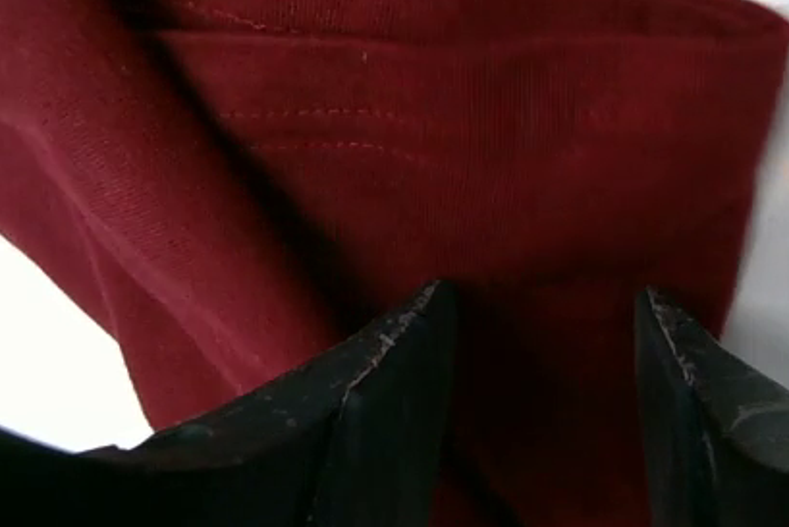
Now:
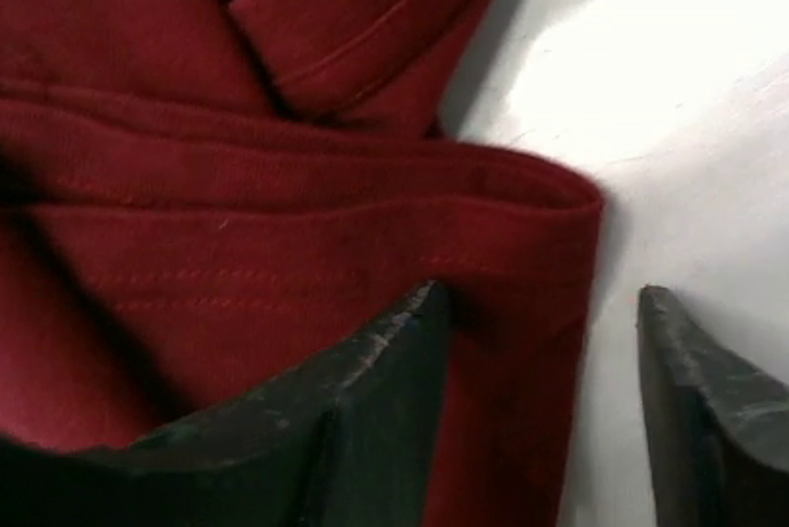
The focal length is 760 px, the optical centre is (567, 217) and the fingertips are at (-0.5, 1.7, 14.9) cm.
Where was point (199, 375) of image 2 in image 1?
[343, 223]
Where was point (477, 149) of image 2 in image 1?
out of view
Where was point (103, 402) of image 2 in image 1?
[247, 245]
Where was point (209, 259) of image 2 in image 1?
[348, 98]
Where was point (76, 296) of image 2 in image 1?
[212, 131]
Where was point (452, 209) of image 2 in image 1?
[612, 53]
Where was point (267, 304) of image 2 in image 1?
[409, 152]
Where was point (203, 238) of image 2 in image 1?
[341, 73]
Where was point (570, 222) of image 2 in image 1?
[743, 73]
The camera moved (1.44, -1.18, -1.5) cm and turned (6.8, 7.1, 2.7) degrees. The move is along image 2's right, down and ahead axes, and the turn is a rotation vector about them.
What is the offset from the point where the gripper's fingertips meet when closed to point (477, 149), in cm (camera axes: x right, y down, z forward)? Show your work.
Same point in image 1: out of view, so can't triangulate
Estimated depth ~ 13.7 cm
Right of the camera = (x - centre x) * depth / focal length = (477 - 567) * 13.7 / 760 = -1.6 cm
Down from the camera = (y - centre y) * depth / focal length = (149 - 217) * 13.7 / 760 = -1.2 cm
From the fingertips = (right, down, depth) - fingertips = (-1.6, -1.2, 13.7) - (-0.5, 1.7, 14.9) = (-1.1, -2.9, -1.2) cm
Between the fingers? no
